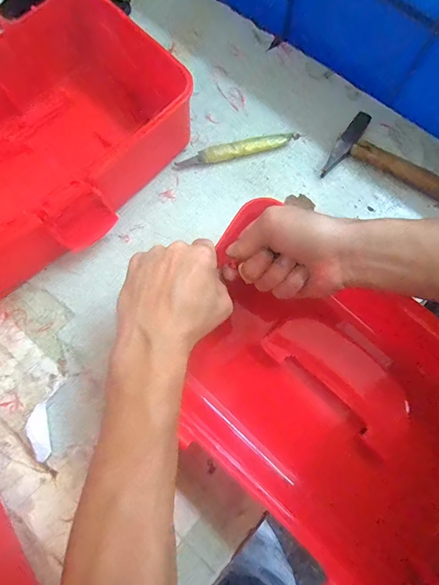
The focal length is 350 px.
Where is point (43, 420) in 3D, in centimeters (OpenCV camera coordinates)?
(-17.4, 12.7, 35.0)

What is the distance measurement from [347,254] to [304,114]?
0.827 feet

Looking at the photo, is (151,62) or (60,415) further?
(151,62)

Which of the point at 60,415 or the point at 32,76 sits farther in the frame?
the point at 32,76

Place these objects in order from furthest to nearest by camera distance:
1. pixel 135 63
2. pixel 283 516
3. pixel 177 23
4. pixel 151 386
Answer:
1. pixel 177 23
2. pixel 135 63
3. pixel 283 516
4. pixel 151 386

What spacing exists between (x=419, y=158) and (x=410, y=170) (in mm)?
42

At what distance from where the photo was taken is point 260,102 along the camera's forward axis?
1.463 feet

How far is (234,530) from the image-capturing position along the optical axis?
33.7 centimetres

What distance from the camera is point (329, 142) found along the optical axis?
0.423m

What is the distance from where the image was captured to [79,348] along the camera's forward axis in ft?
1.222

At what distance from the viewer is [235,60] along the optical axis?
0.461 metres

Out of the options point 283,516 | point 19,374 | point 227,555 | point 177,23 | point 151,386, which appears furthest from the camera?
point 177,23

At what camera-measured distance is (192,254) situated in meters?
0.277

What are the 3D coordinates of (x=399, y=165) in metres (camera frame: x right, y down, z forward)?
(0.207, -0.146, 0.405)

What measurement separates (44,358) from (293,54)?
0.480m

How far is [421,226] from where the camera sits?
25.7 centimetres

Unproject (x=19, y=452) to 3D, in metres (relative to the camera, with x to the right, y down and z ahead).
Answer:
(-0.196, 0.157, 0.347)

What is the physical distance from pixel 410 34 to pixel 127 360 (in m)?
0.432

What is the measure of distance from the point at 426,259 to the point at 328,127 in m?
0.244

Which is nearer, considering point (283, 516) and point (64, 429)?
point (283, 516)

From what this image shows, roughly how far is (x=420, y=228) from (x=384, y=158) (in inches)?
7.44

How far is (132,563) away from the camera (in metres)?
0.198

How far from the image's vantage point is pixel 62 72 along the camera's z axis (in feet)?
1.358
